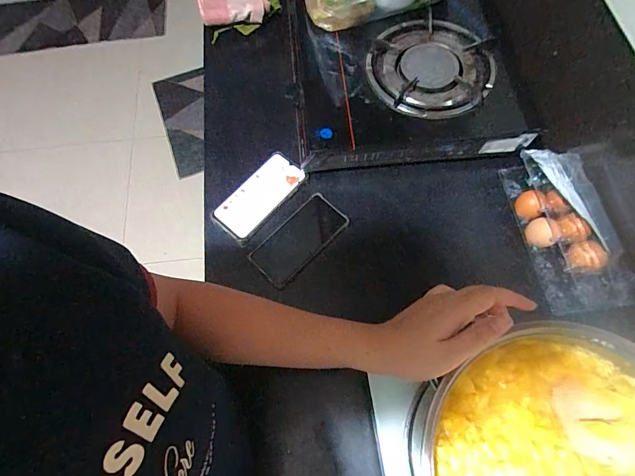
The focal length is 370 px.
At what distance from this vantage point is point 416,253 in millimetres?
613

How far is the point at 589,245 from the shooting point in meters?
0.55

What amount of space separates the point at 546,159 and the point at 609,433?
0.41 m

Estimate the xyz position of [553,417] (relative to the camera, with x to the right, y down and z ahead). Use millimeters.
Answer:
(227, 173, 368)

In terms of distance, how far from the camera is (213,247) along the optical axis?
23.12 inches

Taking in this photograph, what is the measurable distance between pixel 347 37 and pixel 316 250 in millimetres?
401

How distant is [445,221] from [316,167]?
0.23 meters

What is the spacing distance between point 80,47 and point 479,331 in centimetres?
239.0

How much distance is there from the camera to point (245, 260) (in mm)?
579

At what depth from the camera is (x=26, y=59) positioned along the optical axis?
200.5 cm

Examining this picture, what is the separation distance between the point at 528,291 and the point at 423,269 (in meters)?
0.16

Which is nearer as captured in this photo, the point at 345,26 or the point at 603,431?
the point at 603,431

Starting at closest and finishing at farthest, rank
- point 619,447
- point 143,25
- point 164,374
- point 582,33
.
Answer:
point 164,374, point 619,447, point 582,33, point 143,25

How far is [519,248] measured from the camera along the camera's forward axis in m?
0.59

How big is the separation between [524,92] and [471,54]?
0.10 metres

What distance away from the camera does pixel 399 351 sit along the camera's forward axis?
0.34 meters

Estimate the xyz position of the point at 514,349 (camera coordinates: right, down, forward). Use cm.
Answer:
(20.0, 11.4, 38.9)

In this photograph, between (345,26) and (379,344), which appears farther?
(345,26)

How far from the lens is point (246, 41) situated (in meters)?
0.79

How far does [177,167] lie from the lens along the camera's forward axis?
162.2 cm

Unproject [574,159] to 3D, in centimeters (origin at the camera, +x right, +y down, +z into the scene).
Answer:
(39.2, -12.0, 58.8)

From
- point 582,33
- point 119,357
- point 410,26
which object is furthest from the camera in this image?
point 410,26

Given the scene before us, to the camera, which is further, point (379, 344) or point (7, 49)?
point (7, 49)
